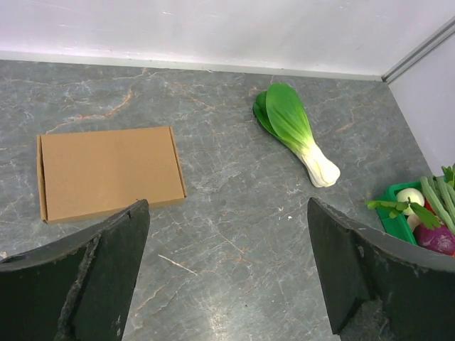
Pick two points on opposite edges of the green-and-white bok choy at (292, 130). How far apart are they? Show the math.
True size ~ 23.1 cm
Opposite edges: (266, 91), (330, 186)
Size in pixels = sqrt((330 - 266)**2 + (186 - 91)**2) = 115 px
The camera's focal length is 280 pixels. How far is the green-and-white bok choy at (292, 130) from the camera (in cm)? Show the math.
Depth = focal length * true size / size in pixels = 280 * 23.1 / 115 = 56.2 cm
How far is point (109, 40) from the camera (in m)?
0.516
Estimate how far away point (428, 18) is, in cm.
69.0
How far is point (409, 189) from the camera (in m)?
0.581
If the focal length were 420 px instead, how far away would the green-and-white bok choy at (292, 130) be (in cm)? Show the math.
Depth = focal length * true size / size in pixels = 420 * 23.1 / 115 = 84.4 cm
